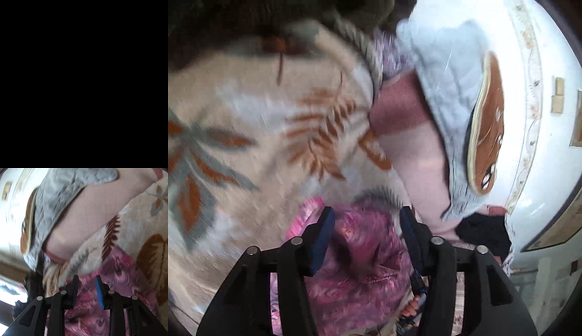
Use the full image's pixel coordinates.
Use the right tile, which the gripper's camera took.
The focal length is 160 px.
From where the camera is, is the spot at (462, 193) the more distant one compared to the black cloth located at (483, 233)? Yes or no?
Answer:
no
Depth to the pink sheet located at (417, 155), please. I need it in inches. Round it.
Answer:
Close to 16 inches.
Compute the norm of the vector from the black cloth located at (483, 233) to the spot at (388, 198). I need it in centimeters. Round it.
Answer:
approx 68 centimeters
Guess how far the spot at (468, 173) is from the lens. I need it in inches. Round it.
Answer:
Its depth is about 11 inches.
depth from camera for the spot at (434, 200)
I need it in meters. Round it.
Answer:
Somewhere near 0.53 meters.
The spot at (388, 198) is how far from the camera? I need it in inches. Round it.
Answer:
Somewhere near 15 inches.
